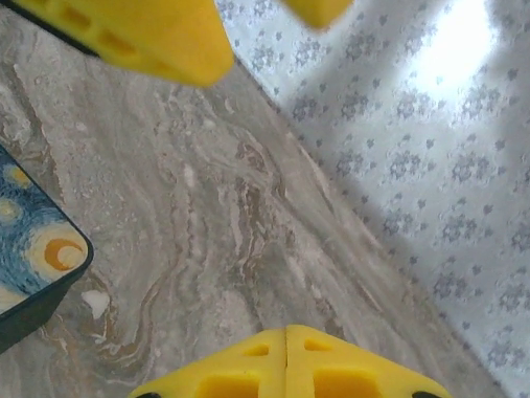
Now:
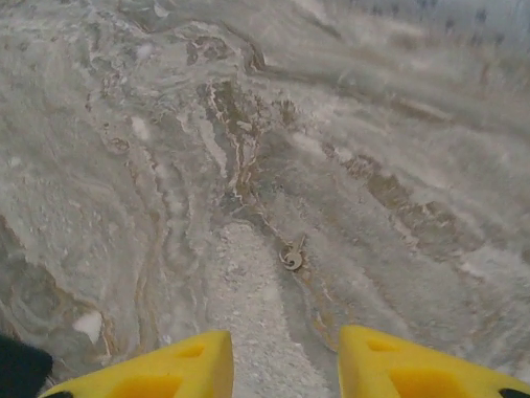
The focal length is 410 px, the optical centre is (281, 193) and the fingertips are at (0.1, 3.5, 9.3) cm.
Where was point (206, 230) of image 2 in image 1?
[213, 285]
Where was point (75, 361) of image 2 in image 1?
[72, 326]
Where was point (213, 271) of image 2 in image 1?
[208, 319]
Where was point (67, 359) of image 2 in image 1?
[65, 319]
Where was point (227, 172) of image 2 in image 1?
[240, 252]
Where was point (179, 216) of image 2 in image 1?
[196, 260]
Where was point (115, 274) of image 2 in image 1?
[132, 273]
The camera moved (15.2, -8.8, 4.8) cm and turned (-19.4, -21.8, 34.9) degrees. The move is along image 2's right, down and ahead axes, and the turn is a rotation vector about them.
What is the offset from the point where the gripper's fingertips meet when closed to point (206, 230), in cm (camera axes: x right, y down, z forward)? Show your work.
Same point in image 1: (213, 285)
Lens distortion: small
With the camera's turn undone = (213, 285) rotated by (19.4, 21.8, -34.9) degrees = (386, 127)
Disparity in x = 386 - 206 = 180 px
Pixels from centre = 386 - 281 = 105 px
Depth = (focal length * move right - pixels from centre * move ahead) / disparity = (410 * 15.2 - 105 * 4.8) / 180 = (6232 - 504) / 180 = 5728 / 180 = 31.8 cm
Right of the camera = (x - centre x) * depth / focal length = (206 - 281) * 31.8 / 410 = -5.8 cm
Down from the camera = (y - centre y) * depth / focal length = (230 - 193) * 31.8 / 410 = 2.9 cm
Offset = (right, down, depth) - fingertips = (-5.8, 2.9, 31.8) - (0.1, 3.5, 9.3) = (-5.9, -0.6, 22.5) cm
Is that point where the fingertips would close? no
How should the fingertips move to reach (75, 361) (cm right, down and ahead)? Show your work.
Same point in image 1: (72, 326)
Lens distortion: small
With the camera's turn undone = (72, 326) rotated by (19.4, 21.8, -34.9) degrees = (301, 222)
Disparity in x = 301 - 75 = 226 px
Pixels from centre = 301 - 281 = 20 px
Depth = (focal length * move right - pixels from centre * move ahead) / disparity = (410 * 15.2 - 20 * 4.8) / 226 = (6232 - 96) / 226 = 6136 / 226 = 27.2 cm
Right of the camera ~ -13.9 cm
Down from the camera ~ 11.3 cm
Offset = (right, down, depth) - fingertips = (-13.9, 11.3, 27.2) - (0.1, 3.5, 9.3) = (-14.0, 7.8, 17.9) cm
Is that point where the fingertips would close? no
